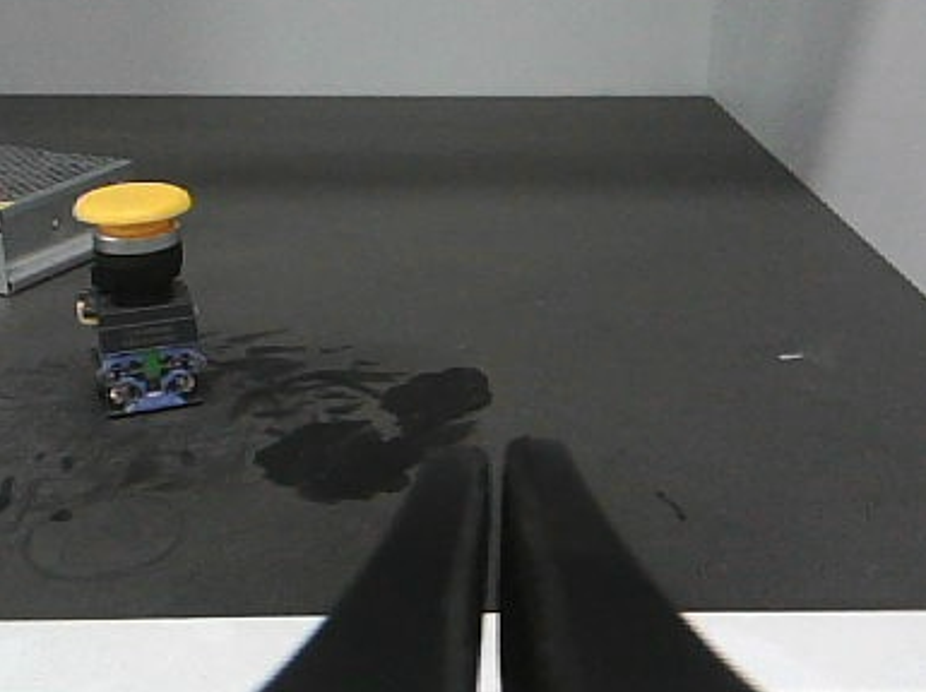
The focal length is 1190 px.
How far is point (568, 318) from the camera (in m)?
0.509
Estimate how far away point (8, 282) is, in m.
0.530
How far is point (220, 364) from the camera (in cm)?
46.3
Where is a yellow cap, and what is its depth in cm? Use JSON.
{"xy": [123, 210], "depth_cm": 39.9}
